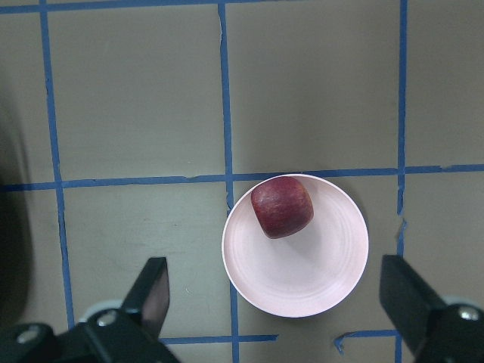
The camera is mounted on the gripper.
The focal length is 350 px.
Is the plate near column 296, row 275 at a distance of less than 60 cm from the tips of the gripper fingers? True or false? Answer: True.
